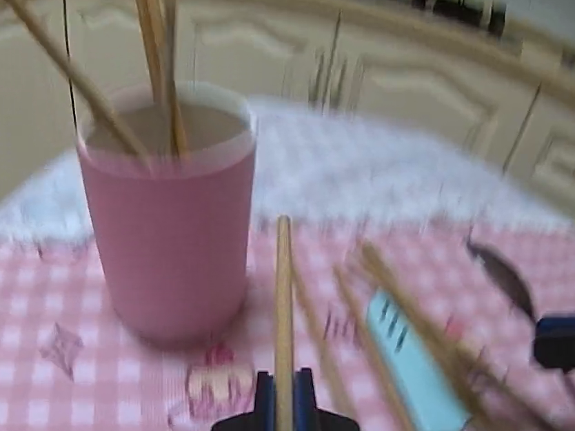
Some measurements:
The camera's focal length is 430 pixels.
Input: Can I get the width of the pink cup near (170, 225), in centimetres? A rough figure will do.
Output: 7cm
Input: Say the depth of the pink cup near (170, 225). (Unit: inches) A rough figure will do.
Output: 7in
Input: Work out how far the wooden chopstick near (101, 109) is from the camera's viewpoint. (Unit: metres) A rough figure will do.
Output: 0.17m
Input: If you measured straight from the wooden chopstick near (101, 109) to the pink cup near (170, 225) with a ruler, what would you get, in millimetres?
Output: 68mm
